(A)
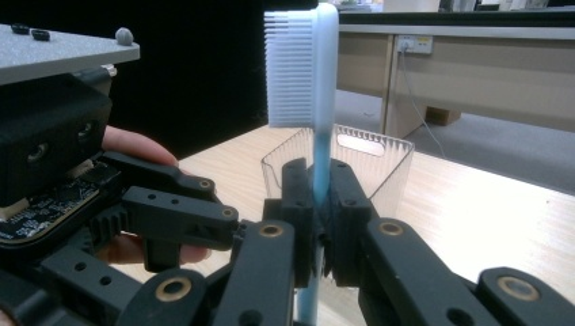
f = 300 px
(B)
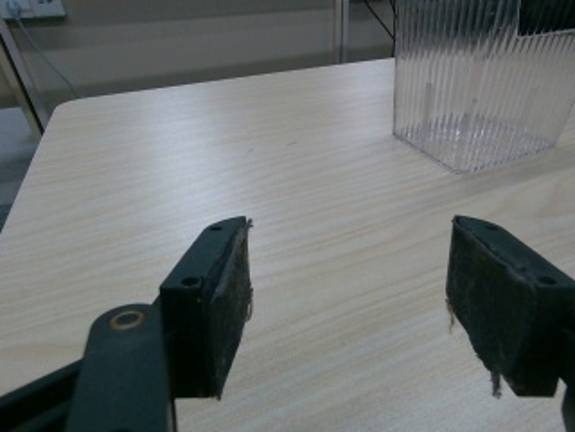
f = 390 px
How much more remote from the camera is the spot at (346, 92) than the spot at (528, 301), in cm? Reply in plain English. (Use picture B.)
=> Seen from the camera, the spot at (346, 92) lies further off than the spot at (528, 301) by about 34.3 centimeters.
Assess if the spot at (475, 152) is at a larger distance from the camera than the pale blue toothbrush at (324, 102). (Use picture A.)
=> Yes
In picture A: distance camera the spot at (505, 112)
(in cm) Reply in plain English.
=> In camera coordinates, the spot at (505, 112) has a depth of 144.8 centimeters.
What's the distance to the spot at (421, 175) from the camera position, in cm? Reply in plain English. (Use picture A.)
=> In camera coordinates, the spot at (421, 175) has a depth of 42.9 centimeters.
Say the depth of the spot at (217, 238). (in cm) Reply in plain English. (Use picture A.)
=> Measured from the camera, the spot at (217, 238) is 13.4 centimeters away.
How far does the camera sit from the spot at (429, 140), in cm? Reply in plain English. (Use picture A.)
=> The camera's distance to the spot at (429, 140) comes out to 215.3 centimeters.
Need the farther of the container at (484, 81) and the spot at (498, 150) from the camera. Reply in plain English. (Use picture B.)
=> Depth comparison of the container at (484, 81) and the spot at (498, 150): the farther is the spot at (498, 150).
